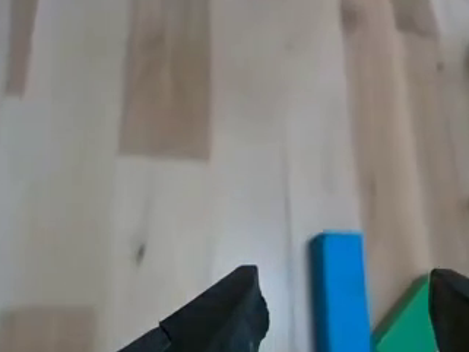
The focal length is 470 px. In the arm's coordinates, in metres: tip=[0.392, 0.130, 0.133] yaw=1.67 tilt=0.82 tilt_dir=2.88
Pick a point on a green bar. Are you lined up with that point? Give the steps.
Green bar: at (403, 336)
Spot straight below the gripper: (230, 344)
Offset right in the image ≈ 0.089 m
Offset up in the image ≈ 0.006 m
Image right, in the arm's axes = (cos(yaw), sin(yaw)) = (cos(1.67), sin(1.67)) = (-0.099, 0.995)
Image up, in the arm's axes = (-sin(yaw), cos(yaw)) = (-0.995, -0.099)
Move = offset right × image right + offset up × image up = 0.089 × (-0.099, 0.995) + 0.006 × (-0.995, -0.099) = (-0.015, 0.088) m
New position = tip + move = (0.392, 0.130) + (-0.015, 0.088) = (0.377, 0.218) m
Length of the move = √((-0.015)² + 0.088²) = 0.089 m
Lined up (within 0.02 m)? 0.089 ≥ 0.02, so no
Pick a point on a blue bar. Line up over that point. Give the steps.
Blue bar: at (339, 305)
Spot straight below the gripper: (230, 344)
Offset right in the image ≈ 0.052 m
Offset up in the image ≈ 0.019 m
Image right, in the arm's axes = (cos(yaw), sin(yaw)) = (cos(1.67), sin(1.67)) = (-0.099, 0.995)
Image up, in the arm's axes = (-sin(yaw), cos(yaw)) = (-0.995, -0.099)
Move = offset right × image right + offset up × image up = 0.052 × (-0.099, 0.995) + 0.019 × (-0.995, -0.099) = (-0.024, 0.050) m
New position = tip + move = (0.392, 0.130) + (-0.024, 0.050) = (0.368, 0.180) m
Length of the move = √((-0.024)² + 0.050²) = 0.055 m
Lined up before moving (within 0.02 m)? 0.055 ≥ 0.02, so no
